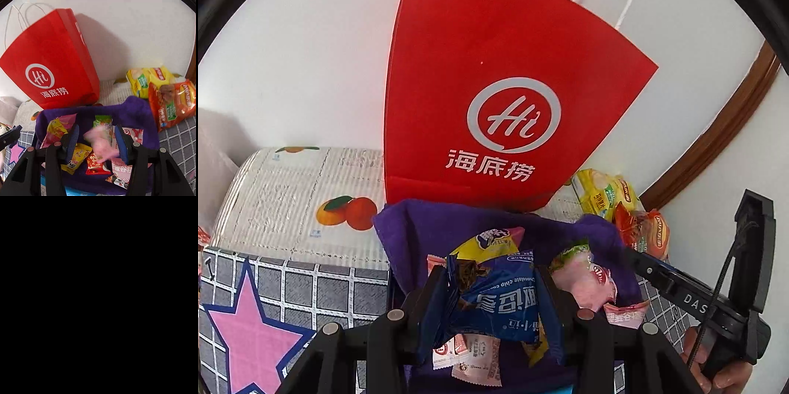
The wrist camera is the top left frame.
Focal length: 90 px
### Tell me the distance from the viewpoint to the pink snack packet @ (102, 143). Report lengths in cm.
17.2

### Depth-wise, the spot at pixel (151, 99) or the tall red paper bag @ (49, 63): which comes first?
tall red paper bag @ (49, 63)

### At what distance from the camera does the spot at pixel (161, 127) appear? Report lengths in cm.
17.0

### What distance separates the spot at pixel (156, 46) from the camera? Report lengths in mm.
236

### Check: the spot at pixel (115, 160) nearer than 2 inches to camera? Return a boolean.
False

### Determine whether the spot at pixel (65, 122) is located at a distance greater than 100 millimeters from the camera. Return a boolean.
True

